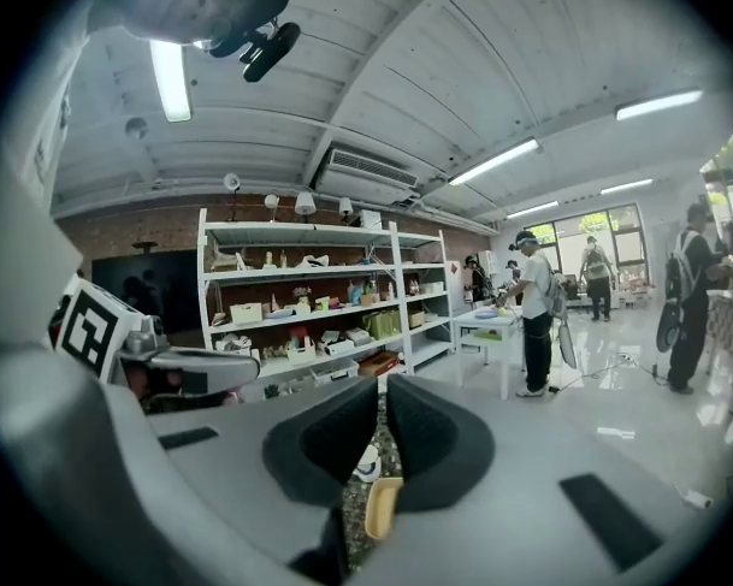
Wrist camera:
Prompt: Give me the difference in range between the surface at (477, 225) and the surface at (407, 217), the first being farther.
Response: roughly 0.62 m

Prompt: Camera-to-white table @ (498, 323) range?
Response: roughly 1.29 m

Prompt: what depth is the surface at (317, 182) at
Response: roughly 2.05 m

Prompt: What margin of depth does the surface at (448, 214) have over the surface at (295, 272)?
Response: roughly 1.58 m

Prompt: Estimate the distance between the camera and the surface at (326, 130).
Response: roughly 1.26 m

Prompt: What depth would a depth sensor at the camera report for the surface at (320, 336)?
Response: roughly 2.11 m

